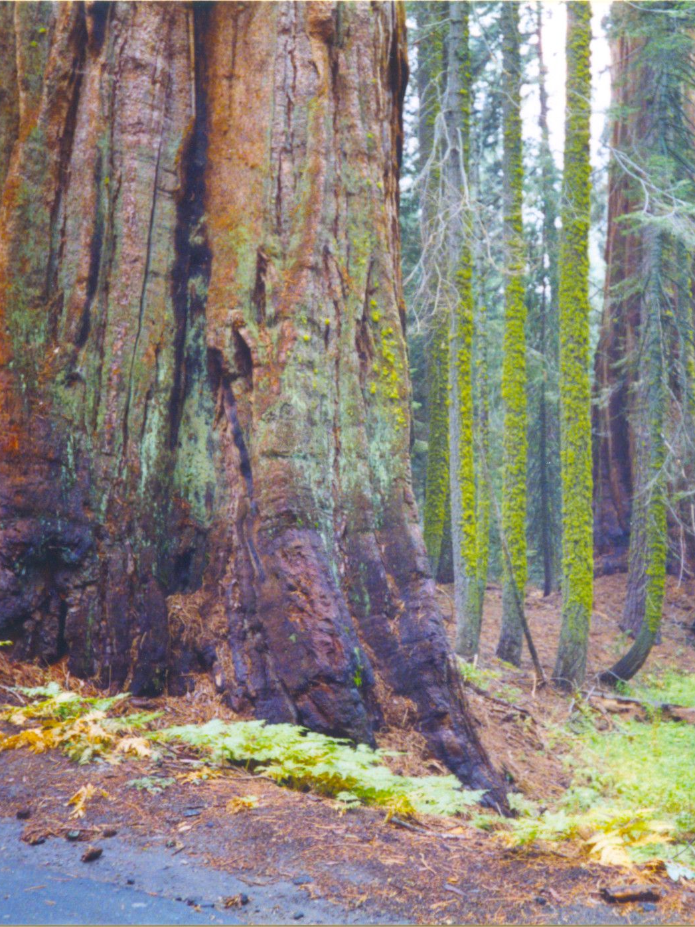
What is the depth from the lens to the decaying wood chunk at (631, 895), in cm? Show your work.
Opposite edges: (600, 895), (661, 892)
Real span across the view ~ 20.5 cm
Span in the image = sqrt((661 - 600)**2 + (895 - 892)**2) = 61 px
Focal length ~ 820 px
Distance from the camera = focal length * real span / span in the image = 820 * 20.5 / 61 = 275.6 cm
